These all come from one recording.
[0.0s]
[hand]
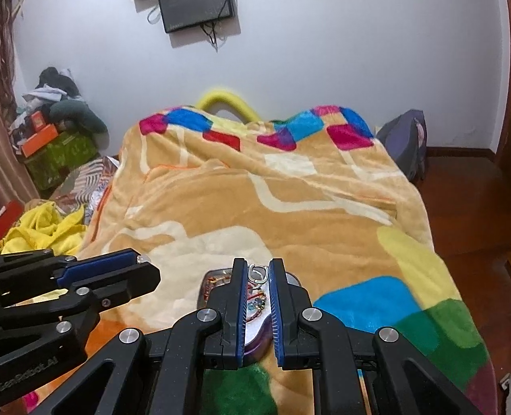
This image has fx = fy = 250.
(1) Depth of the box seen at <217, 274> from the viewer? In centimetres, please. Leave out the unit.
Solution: 24.4
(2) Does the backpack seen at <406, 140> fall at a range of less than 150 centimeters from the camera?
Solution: yes
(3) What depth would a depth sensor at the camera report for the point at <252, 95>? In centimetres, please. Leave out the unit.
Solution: 133.4
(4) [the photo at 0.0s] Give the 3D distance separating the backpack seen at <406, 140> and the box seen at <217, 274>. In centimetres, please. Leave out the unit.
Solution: 127.6
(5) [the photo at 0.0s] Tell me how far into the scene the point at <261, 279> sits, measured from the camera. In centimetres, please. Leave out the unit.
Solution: 23.3
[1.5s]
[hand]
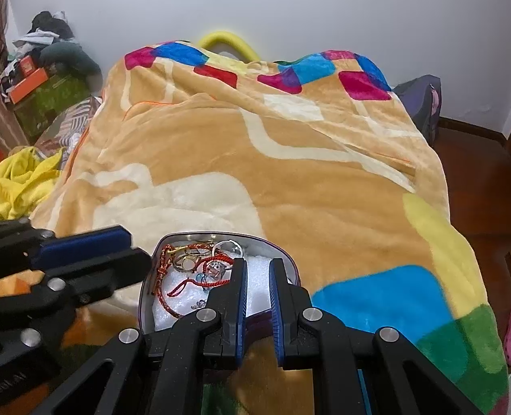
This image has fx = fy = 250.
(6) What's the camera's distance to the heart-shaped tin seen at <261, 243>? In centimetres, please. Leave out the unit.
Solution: 15.8
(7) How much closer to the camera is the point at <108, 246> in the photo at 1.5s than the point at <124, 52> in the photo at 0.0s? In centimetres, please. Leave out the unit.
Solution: 106.1
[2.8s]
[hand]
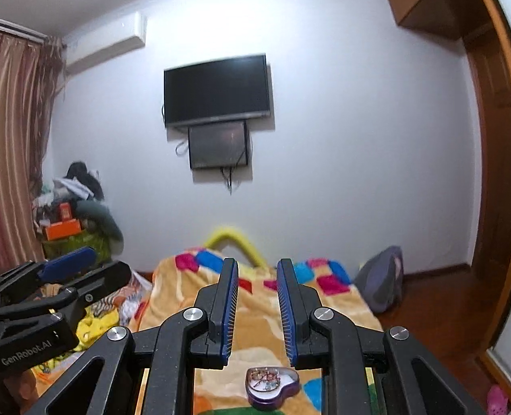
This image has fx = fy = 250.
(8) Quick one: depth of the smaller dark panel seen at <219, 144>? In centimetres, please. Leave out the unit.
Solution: 153.4
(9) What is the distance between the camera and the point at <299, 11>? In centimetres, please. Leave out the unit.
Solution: 137.3
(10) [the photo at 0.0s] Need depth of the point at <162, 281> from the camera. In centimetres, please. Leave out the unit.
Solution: 27.5
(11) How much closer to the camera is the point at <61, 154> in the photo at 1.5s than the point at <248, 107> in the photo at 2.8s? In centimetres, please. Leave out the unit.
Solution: 93.9
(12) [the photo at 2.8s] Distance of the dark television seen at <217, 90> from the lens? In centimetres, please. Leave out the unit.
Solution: 146.8
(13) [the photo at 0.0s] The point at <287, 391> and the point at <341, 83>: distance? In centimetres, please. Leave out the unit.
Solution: 143.4
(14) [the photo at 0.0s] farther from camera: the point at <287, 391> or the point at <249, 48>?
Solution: point at <249, 48>
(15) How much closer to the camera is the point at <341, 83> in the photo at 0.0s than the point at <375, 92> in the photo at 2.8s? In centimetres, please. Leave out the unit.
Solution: 21.2
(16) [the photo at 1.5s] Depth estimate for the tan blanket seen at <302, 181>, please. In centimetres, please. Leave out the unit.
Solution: 22.5
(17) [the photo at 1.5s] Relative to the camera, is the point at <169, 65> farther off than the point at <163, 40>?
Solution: no
